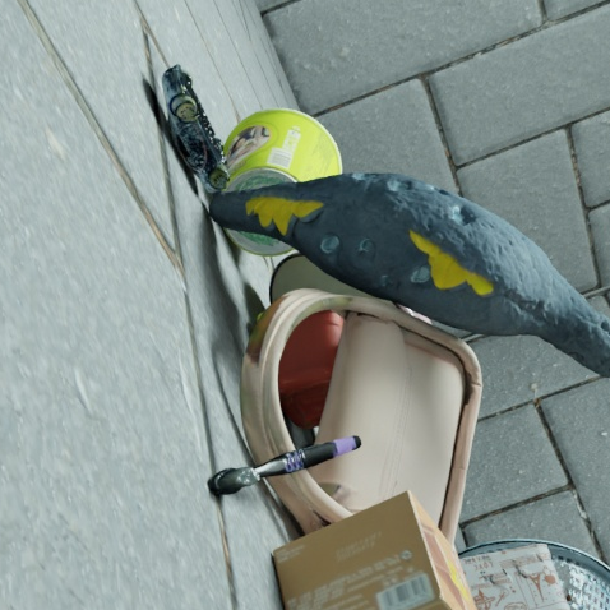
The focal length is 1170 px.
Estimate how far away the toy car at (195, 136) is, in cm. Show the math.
Opposite edges: (163, 72), (221, 190)
Actual size parallel to the image plane ≈ 10.0 cm
Size in pixels = √((221 − 163)² + (190 − 72)²) = 131 px
Distance from the camera = focal length × actual size / size in pixels = 1170 × 10.0 / 131 = 89.3 cm
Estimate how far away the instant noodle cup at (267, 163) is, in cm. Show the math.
Opposite edges: (282, 108), (282, 256)
Actual size parallel to the image plane ≈ 12.8 cm
Size in pixels = 256 − 108 = 148 px
Distance from the camera = focal length × actual size / size in pixels = 1170 × 12.8 / 148 = 101.2 cm
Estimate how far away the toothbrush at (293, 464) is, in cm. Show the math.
Opposite edges: (208, 488), (360, 438)
Actual size parallel to the image plane ≈ 9.4 cm
Size in pixels = √((360 − 208)² + (488 − 438)²) = 160 px
Distance from the camera = focal length × actual size / size in pixels = 1170 × 9.4 / 160 = 68.7 cm
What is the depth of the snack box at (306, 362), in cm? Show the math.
Opposite edges: (325, 310), (298, 428)
Actual size parallel to the image plane ≈ 9.7 cm
Size in pixels = √((325 − 298)² + (428 − 310)²) = 121 px
Distance from the camera = focal length × actual size / size in pixels = 1170 × 9.7 / 121 = 93.8 cm
